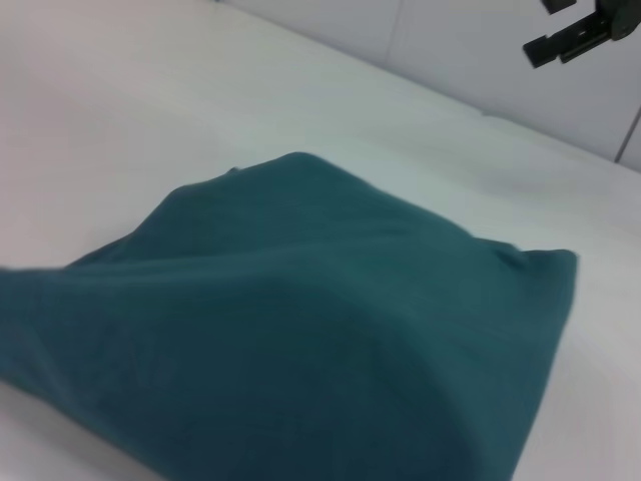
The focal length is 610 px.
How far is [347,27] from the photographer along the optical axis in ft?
3.313

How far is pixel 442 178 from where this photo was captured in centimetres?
58.8

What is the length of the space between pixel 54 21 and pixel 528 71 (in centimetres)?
62.0

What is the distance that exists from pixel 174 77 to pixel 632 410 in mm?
549

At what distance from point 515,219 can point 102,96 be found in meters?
0.390

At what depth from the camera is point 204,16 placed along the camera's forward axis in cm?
101.2

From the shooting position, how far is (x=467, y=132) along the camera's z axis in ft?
2.482

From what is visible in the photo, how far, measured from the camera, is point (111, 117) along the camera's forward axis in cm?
52.9

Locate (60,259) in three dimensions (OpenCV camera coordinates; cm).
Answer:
(-13.6, 0.8, 33.2)

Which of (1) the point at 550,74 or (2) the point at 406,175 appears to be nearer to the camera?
(2) the point at 406,175

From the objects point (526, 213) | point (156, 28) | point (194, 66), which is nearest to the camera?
point (526, 213)

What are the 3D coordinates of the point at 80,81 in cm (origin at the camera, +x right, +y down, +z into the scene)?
(-22.4, -15.7, 59.3)

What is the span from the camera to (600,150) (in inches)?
31.63

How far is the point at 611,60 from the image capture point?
77.2 centimetres

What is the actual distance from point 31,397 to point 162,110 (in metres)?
0.377

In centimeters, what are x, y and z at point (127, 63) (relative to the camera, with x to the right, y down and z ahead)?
(-20.6, -20.1, 68.0)

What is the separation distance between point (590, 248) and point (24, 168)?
17.35 inches

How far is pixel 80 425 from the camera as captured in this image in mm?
240

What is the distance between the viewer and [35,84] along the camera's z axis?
0.558 metres

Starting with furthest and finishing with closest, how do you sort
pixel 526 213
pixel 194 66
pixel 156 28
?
1. pixel 156 28
2. pixel 194 66
3. pixel 526 213

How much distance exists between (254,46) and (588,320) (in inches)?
26.26

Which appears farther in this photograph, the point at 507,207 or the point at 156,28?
the point at 156,28

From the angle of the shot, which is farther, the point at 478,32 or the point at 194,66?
the point at 478,32
